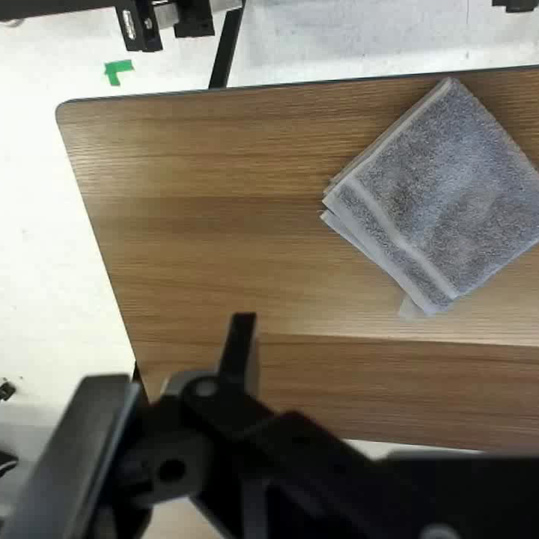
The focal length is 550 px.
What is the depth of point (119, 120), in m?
0.560
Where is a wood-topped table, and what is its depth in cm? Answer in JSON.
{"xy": [196, 246], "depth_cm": 62.1}
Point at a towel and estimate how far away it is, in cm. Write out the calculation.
Location: (466, 195)
Edges: (379, 266), (516, 143)
Size in the image = sqrt((516 - 379)**2 + (266 - 143)**2) = 184 px
Real size ~ 17.3 cm
Distance from the camera = focal length * real size / size in the image = 550 * 17.3 / 184 = 51.7 cm
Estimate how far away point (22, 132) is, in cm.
141.3
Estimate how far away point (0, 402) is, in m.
2.046
